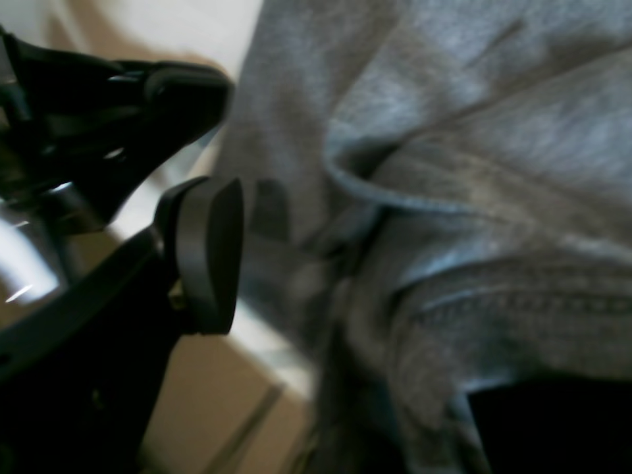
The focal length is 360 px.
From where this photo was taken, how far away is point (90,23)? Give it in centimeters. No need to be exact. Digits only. 24
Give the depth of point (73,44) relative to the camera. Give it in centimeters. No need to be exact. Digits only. 25
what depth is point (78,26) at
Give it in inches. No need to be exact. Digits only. 10
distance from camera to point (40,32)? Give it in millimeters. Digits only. 261
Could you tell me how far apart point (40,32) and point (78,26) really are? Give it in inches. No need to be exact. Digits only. 2
